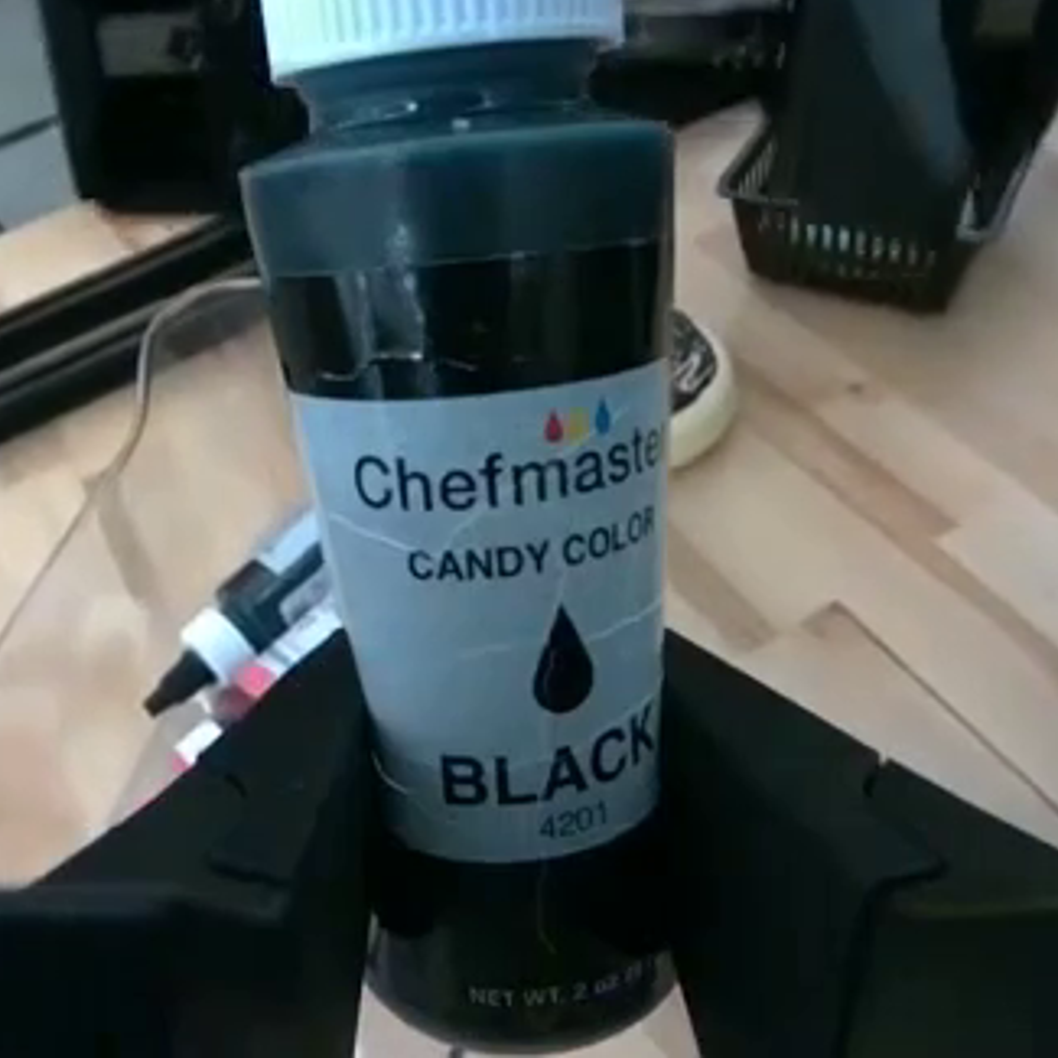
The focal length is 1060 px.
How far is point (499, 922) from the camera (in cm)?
8.4
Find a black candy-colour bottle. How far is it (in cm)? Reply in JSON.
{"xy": [460, 222], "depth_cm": 6.9}
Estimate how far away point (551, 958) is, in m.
0.084
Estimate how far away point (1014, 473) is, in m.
0.394
